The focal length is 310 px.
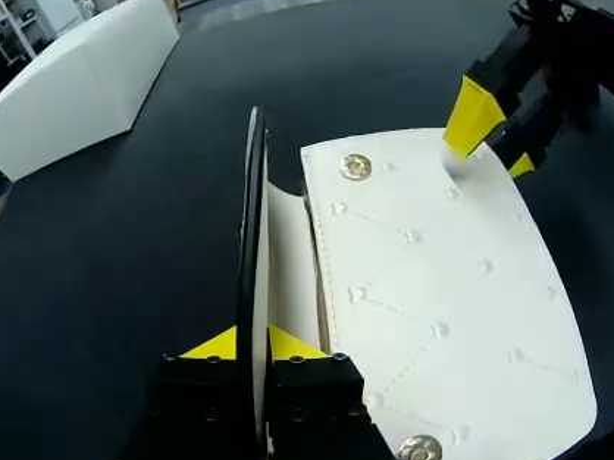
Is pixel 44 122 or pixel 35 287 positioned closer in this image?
pixel 35 287

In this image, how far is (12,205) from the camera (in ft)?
1.13

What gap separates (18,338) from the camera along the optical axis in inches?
8.06

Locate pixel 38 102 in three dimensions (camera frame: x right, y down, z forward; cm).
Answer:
(-36.9, -18.2, 28.7)

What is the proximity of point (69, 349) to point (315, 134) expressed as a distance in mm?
309

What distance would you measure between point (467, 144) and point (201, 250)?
208 millimetres

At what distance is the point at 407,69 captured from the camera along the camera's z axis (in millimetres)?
350

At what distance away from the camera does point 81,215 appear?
0.29 meters

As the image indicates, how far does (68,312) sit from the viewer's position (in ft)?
0.72

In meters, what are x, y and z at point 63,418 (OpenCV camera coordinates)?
(-0.189, 0.161, 0.161)

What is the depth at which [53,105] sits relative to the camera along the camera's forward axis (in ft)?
0.98

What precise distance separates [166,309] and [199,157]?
0.17 m

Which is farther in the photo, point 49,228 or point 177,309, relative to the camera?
point 49,228

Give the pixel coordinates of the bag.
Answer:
(447, 309)

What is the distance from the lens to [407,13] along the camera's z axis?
477 mm

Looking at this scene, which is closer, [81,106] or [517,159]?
[517,159]

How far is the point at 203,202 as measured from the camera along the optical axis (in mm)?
270

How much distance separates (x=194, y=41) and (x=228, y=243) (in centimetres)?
54.4
